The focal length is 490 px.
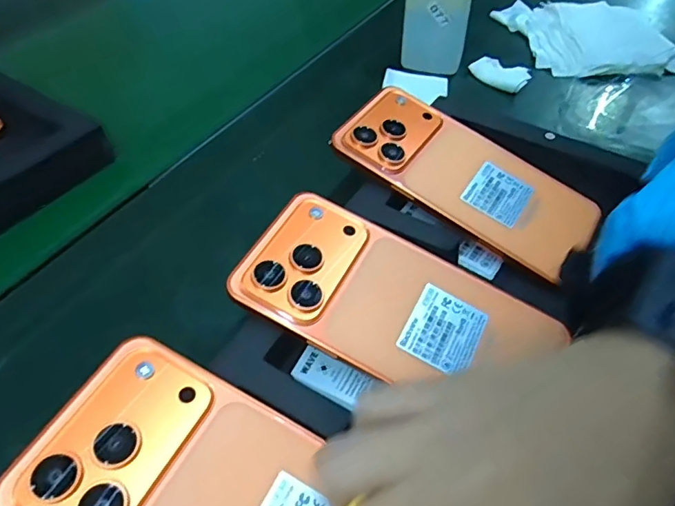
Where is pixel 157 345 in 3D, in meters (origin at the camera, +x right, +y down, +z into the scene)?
(-0.076, 0.039, 0.214)

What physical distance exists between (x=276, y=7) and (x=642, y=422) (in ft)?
7.195

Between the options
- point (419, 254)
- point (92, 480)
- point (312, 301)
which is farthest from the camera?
point (419, 254)

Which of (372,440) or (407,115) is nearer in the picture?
(372,440)

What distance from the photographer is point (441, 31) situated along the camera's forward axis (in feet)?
1.313

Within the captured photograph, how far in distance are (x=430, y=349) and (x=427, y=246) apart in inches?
2.36

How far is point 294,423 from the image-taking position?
0.206m

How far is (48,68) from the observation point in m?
0.742

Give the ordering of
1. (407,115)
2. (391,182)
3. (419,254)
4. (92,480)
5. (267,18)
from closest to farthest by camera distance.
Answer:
1. (92,480)
2. (419,254)
3. (391,182)
4. (407,115)
5. (267,18)

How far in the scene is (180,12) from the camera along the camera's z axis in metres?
2.067

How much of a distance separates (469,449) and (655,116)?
0.374m

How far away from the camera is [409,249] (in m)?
0.259

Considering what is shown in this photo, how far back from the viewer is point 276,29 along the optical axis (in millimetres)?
2080

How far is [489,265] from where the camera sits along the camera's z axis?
281 millimetres

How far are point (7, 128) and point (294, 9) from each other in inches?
73.92

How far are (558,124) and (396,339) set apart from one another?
0.263 meters

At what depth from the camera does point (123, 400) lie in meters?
0.199

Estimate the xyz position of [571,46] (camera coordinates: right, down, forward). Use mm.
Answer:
(216, -190, 435)

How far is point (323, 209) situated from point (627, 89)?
306mm

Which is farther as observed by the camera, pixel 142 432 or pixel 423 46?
pixel 423 46

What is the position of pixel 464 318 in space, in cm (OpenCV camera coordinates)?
(6.4, 3.3, 24.1)

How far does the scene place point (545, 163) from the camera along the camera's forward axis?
30.8 centimetres

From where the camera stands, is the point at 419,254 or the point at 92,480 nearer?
the point at 92,480
